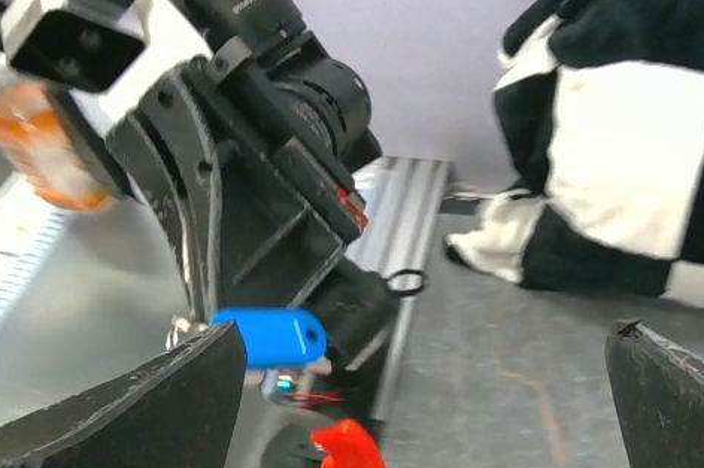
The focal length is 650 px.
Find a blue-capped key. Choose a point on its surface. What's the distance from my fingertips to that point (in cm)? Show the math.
Where the fingertips would meet: pixel (424, 335), depth ≈ 15.0 cm
Blue-capped key: pixel (282, 331), depth ≈ 23.2 cm
Ahead = object depth − fingertip depth = 23.2 − 15.0 = 8.2 cm
Right of the fingertips ≈ -5.2 cm
Down from the fingertips ≈ 0.8 cm
Total distance = √(ahead² + right² + down²) = √(8.2² + (-5.2)² + 0.8²) = 9.7 cm
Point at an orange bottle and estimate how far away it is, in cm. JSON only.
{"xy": [23, 125], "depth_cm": 70.8}
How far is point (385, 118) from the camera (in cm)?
79.9
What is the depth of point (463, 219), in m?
0.775
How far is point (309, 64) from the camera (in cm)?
34.9
